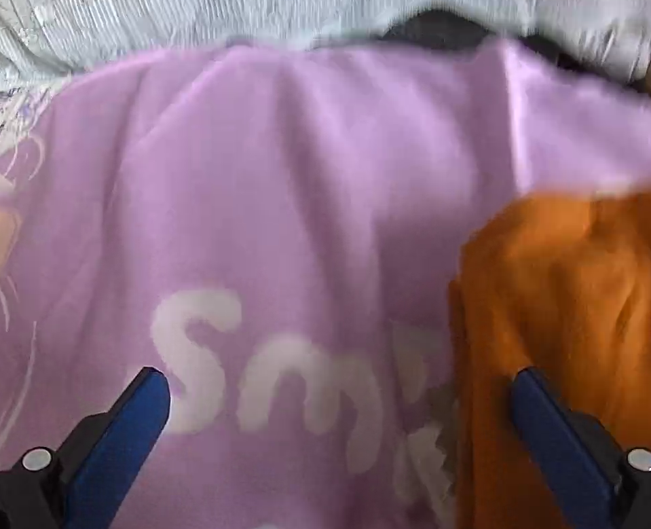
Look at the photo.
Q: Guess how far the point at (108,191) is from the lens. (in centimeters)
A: 24.6 centimeters
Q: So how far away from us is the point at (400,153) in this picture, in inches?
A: 9.6 inches
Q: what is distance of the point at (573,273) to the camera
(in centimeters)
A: 12.5 centimeters
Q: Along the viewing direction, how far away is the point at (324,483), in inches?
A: 5.3 inches
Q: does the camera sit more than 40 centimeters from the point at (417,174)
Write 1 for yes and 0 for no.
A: 0
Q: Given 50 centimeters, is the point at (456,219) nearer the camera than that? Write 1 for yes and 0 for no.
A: 1
